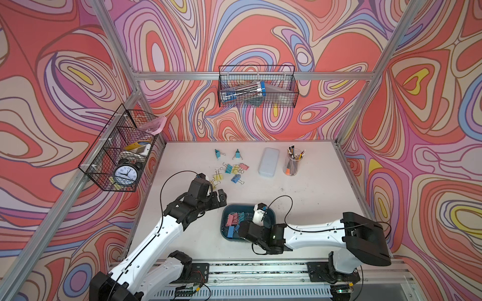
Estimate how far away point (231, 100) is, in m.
0.829
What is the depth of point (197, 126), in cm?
117.3
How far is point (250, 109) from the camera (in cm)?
109.1
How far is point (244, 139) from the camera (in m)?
1.255
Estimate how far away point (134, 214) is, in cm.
95.1
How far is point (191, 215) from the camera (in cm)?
54.3
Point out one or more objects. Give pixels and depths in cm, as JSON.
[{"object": "pink binder clip", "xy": [245, 167], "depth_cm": 107.9}, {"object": "clear pen cup", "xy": [293, 157], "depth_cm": 93.2}, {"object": "yellow white box in basket", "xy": [143, 148], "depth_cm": 75.3}, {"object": "black alarm clock", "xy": [126, 174], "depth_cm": 68.6}, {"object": "pink item in basket", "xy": [154, 126], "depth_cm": 78.6}]
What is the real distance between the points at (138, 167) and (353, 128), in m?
1.165
